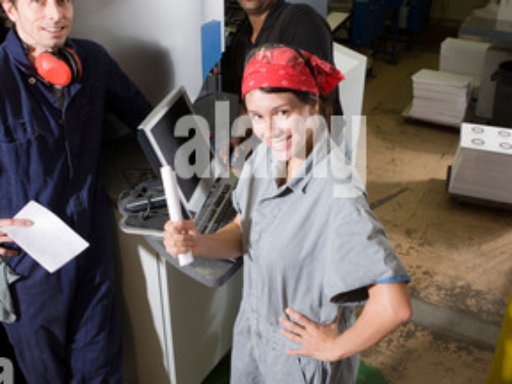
Taking depth into account, the keyboard at 217,208 and the computer monitor at 180,146 are 0.7 feet apart.
